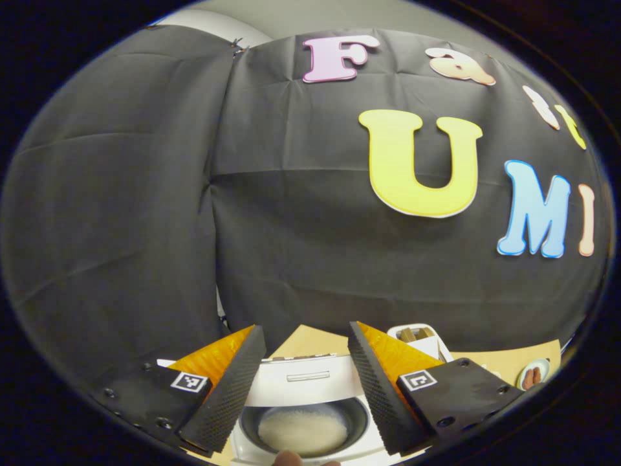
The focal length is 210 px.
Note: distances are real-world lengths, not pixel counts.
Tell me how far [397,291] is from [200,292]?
26.85 inches

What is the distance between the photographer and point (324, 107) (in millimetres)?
524

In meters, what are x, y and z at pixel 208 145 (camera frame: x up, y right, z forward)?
(0.378, -0.380, 0.646)

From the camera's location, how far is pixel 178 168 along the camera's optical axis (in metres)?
0.550

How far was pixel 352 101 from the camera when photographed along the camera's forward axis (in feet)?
1.609

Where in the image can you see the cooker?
(305, 401)

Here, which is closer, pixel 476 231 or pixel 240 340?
pixel 240 340

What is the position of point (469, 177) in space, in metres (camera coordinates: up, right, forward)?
(0.167, 0.413, 0.402)

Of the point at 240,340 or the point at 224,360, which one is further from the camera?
the point at 240,340

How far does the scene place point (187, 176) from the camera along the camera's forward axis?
1.940 ft

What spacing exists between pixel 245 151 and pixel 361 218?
0.457 m

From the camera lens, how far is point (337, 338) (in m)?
0.639

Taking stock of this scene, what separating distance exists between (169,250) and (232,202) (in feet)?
0.957

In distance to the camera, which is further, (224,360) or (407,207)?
(407,207)

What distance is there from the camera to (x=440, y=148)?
42.8 centimetres

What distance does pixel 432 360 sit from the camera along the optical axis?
73 mm

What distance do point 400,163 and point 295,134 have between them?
0.326m

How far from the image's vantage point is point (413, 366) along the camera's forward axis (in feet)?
0.236
